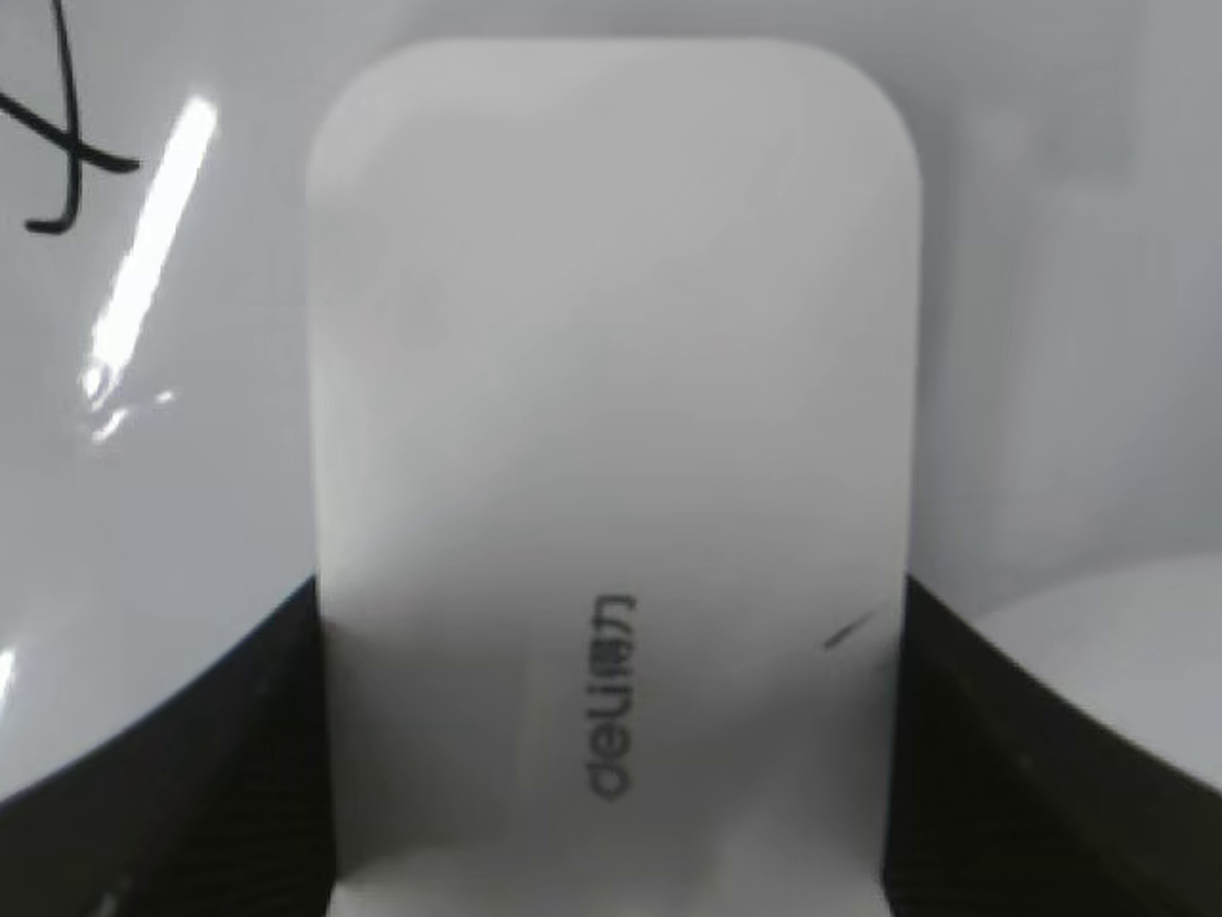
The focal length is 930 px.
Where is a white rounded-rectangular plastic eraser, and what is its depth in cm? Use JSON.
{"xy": [613, 306], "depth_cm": 9.2}
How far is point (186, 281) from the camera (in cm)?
13.4
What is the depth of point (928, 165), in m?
0.117
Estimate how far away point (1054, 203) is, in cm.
11.6
